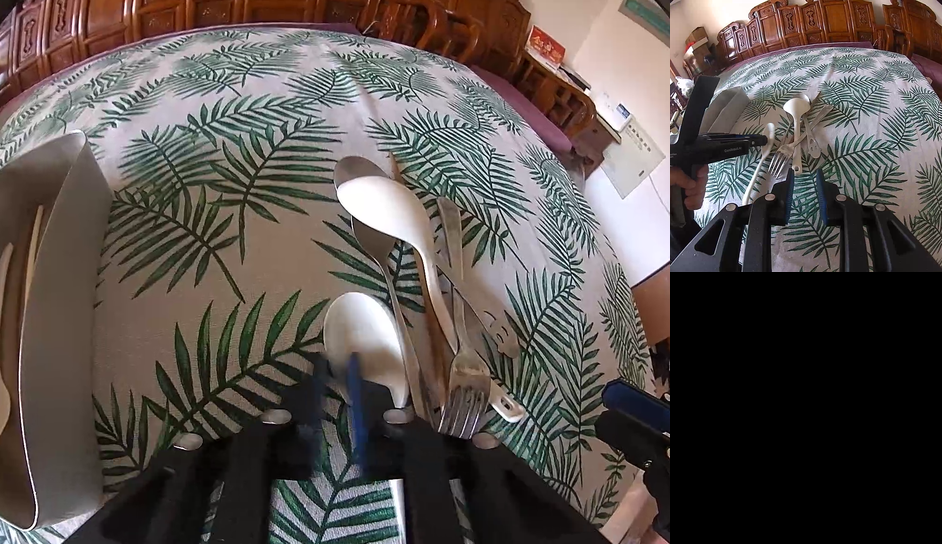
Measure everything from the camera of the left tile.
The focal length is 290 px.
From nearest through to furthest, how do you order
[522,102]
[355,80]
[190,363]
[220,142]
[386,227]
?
[190,363], [386,227], [220,142], [355,80], [522,102]

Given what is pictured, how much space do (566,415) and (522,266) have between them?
122mm

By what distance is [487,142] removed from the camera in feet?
0.92

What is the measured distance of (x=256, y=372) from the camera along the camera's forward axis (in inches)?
4.76

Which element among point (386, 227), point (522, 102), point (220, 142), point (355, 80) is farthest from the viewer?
point (522, 102)

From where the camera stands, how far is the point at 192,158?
0.580ft

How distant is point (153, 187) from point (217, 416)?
5.88 inches

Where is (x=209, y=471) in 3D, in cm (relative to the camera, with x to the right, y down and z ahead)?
(-3.5, 5.4, 5.9)

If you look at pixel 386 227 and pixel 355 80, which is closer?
pixel 386 227

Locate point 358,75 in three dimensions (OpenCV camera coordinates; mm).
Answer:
(30, -248, 298)

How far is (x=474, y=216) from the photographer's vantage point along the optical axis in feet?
0.67

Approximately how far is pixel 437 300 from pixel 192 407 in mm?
134

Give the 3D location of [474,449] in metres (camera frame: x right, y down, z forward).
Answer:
(0.038, 0.047, 0.060)

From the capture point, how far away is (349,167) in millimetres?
174

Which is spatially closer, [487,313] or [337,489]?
[337,489]

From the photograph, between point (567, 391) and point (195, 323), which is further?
point (567, 391)

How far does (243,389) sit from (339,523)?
0.08 meters

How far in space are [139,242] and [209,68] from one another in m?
0.26

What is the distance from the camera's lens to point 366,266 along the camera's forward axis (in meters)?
0.16

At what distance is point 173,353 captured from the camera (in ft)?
0.38

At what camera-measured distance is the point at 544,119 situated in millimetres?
779

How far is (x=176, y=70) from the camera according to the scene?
24.8cm

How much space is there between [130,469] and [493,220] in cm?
29.1
